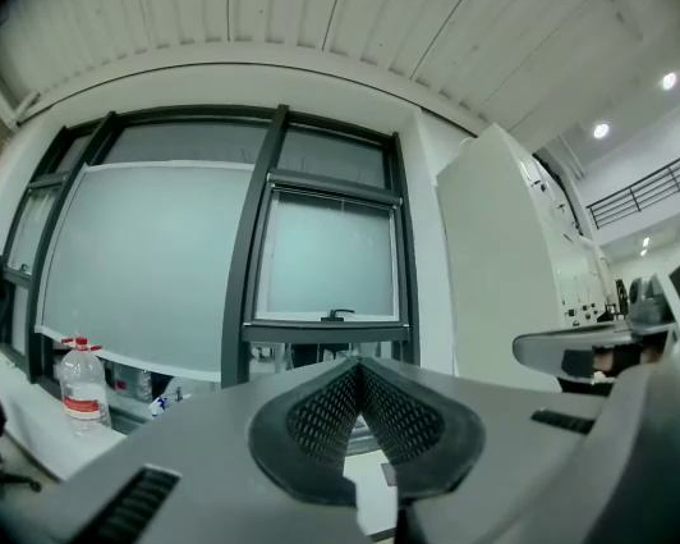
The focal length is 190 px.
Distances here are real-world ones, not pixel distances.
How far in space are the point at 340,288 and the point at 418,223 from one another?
598 mm

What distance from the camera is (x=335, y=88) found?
104.9 centimetres

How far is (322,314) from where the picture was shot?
3.252ft

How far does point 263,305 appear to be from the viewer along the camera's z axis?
3.073 feet

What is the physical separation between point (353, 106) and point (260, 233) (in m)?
1.182

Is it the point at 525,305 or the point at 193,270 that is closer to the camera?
the point at 525,305

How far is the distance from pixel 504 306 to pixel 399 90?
162.8 cm

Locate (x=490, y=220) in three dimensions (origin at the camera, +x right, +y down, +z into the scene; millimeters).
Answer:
(554, -191, 581)

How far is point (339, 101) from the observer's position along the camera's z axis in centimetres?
114.5

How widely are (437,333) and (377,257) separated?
0.555 metres

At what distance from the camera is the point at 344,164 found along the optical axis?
1356 mm

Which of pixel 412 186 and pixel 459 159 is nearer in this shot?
pixel 459 159

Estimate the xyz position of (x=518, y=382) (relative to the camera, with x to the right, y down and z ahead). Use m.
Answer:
(0.538, 0.346, 0.403)

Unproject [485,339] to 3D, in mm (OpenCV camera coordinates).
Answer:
(514, 248, 561)

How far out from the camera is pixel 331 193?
109.8 cm

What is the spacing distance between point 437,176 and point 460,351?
2.854 ft

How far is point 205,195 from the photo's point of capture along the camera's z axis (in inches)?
38.11

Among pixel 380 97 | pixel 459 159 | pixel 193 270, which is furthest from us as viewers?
pixel 380 97

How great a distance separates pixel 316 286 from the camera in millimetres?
1030

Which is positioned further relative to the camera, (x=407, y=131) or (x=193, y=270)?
(x=407, y=131)

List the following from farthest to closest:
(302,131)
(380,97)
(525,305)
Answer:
(302,131) > (380,97) > (525,305)

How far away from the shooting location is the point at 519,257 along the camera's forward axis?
0.464 m

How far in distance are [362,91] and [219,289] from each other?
5.139 feet
